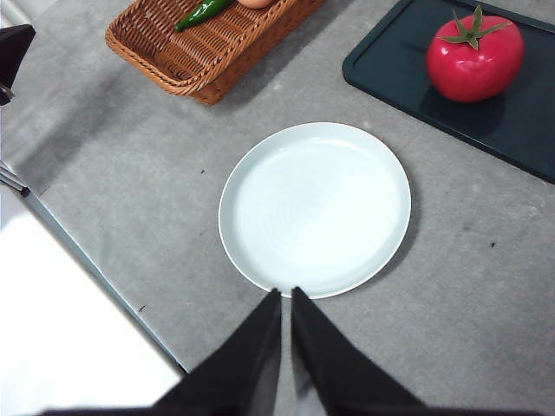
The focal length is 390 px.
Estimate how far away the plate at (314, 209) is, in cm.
38.4
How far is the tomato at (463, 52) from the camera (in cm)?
35.1
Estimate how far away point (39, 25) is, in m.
0.67
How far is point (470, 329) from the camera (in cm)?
31.2
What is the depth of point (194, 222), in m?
0.42
